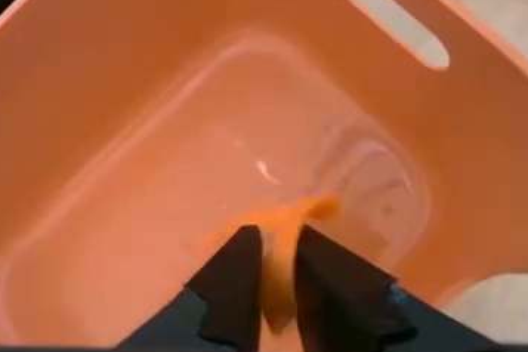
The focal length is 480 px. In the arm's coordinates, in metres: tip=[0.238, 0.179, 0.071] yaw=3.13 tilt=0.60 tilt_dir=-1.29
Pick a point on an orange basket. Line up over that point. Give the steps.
Orange basket: at (182, 92)
Going straight down, the gripper lands at: (297, 265)
Gap right in the image: about -0.046 m
Gap up in the image: about 0.072 m
Image right, in the arm's axes = (cos(yaw), sin(yaw)) = (cos(3.13), sin(3.13)) = (-1.000, 0.012)
Image up, in the arm's axes = (-sin(yaw), cos(yaw)) = (-0.012, -1.000)
Move = gap right * image right + gap up * image up = -0.046 * (-1.000, 0.012) + 0.072 * (-0.012, -1.000) = (0.045, -0.073) m
Target = tip + move = (0.238, 0.179) + (0.045, -0.073) = (0.283, 0.106) m
Distance to move = sqrt(0.045^2 + (-0.073)^2) = 0.086 m
Lined up to begin with (within 0.02 m)? 0.086 >= 0.02, so no
